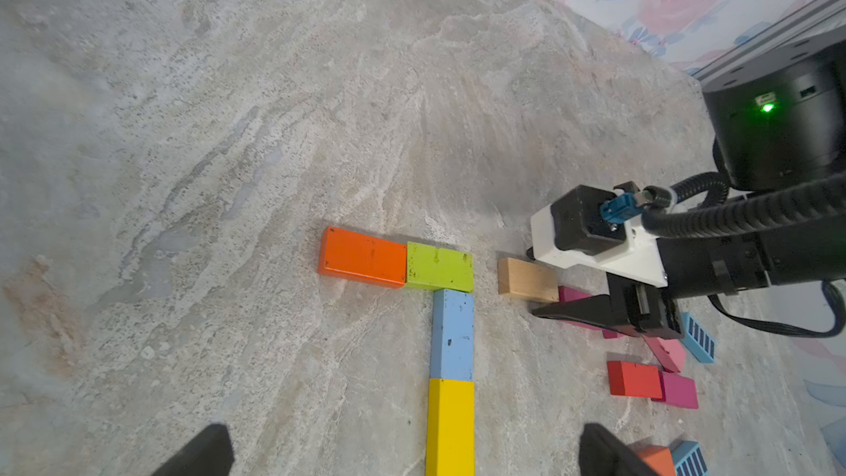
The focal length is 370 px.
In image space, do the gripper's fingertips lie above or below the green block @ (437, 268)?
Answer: Below
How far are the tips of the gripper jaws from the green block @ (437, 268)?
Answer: 18.3 cm
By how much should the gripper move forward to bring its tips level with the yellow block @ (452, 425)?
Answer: 10.3 cm
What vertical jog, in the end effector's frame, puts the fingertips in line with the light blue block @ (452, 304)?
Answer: 8.2 cm down
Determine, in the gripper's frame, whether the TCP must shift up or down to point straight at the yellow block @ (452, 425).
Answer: Down
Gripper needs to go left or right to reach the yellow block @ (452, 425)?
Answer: Right
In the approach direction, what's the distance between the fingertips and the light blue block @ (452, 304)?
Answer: 15.9 cm
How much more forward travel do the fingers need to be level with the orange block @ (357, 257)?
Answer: 15.2 cm
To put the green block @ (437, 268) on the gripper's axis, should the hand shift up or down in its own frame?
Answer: Down
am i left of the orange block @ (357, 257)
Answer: No
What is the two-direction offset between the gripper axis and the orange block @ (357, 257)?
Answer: 3.3 cm left, 3.9 cm down
